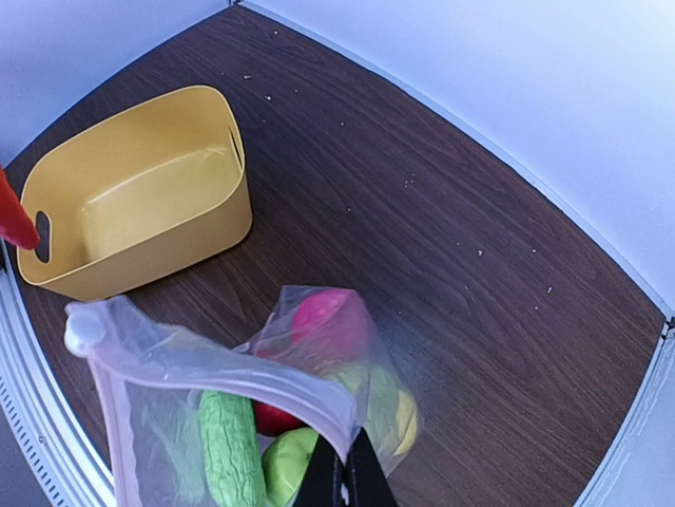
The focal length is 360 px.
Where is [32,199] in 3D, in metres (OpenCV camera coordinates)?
(-0.420, -0.071, 0.353)

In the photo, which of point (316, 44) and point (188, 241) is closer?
point (188, 241)

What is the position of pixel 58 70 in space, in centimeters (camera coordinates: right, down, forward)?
(-59.5, -37.9, 51.6)

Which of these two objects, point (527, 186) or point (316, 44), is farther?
point (316, 44)

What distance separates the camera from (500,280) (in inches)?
16.98

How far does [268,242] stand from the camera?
0.448 metres

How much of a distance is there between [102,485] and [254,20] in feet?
2.889

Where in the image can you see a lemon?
[406, 421]

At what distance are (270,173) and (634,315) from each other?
586mm

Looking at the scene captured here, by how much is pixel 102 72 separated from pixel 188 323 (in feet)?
2.019

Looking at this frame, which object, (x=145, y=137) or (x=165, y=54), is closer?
(x=145, y=137)

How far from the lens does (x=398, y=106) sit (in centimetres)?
54.8

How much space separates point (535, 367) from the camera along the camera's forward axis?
1.267 feet

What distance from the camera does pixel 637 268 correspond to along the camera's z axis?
43.9 centimetres

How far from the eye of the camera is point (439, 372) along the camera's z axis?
1.265 feet

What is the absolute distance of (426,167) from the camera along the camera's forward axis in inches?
19.66

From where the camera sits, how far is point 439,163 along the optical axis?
0.503 meters

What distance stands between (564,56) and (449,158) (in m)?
0.228
